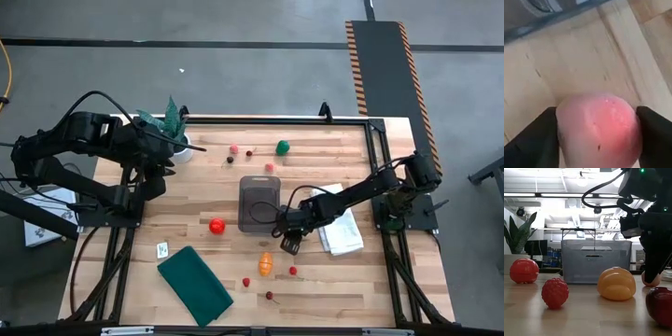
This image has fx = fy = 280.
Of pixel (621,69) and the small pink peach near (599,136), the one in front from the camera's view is the small pink peach near (599,136).
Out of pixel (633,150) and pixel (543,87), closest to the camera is pixel (633,150).
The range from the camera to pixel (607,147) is 93 millimetres.
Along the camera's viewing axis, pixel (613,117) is 96 millimetres out.
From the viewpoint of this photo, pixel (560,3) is 112 millimetres away.
